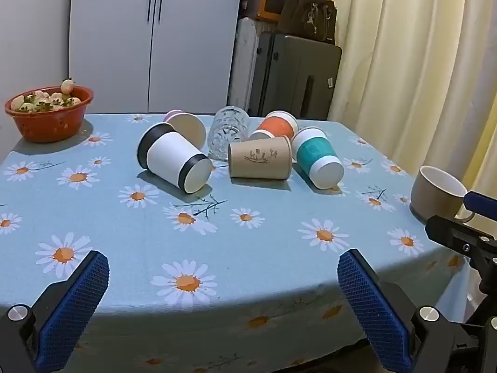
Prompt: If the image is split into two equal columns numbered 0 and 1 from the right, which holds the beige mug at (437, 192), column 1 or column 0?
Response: column 0

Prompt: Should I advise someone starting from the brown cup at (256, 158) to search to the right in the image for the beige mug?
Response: yes

